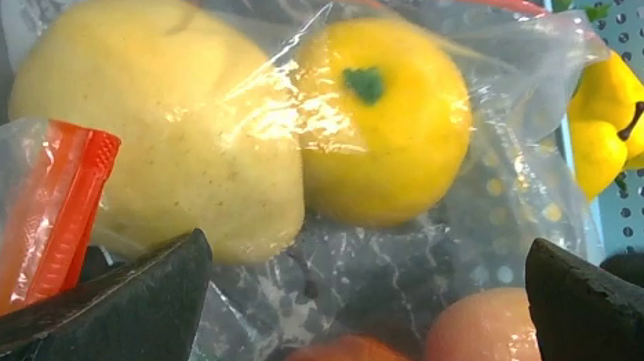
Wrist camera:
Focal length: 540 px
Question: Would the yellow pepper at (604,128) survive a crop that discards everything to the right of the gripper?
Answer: No

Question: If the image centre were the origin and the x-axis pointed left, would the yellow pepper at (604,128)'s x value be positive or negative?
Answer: Negative

